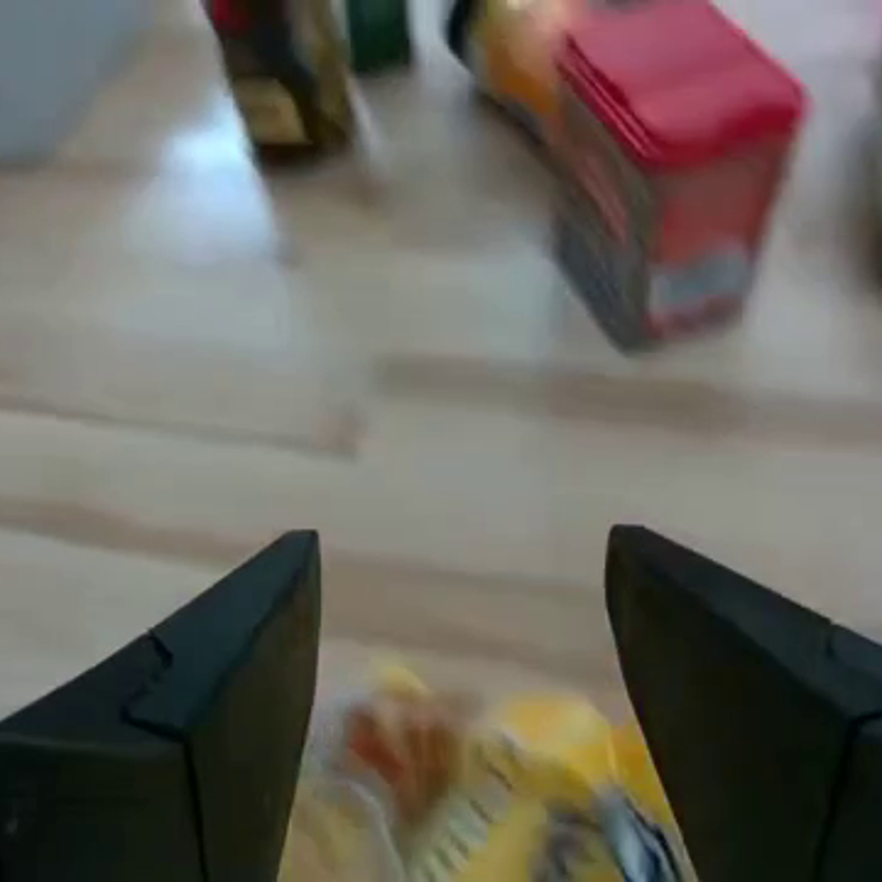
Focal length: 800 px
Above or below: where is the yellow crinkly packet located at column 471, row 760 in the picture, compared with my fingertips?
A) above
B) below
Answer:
B)
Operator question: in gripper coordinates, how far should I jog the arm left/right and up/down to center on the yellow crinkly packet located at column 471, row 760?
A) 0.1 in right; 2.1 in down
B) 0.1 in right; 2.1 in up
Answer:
A)
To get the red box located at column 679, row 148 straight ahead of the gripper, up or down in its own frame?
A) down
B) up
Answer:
B)
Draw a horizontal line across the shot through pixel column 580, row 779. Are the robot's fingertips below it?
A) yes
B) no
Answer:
B)
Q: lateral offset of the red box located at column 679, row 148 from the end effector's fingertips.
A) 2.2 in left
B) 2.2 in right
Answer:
B)
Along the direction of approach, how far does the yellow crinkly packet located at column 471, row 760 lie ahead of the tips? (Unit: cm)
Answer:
2.1 cm
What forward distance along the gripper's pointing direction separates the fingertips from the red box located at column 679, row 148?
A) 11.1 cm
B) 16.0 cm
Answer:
A)
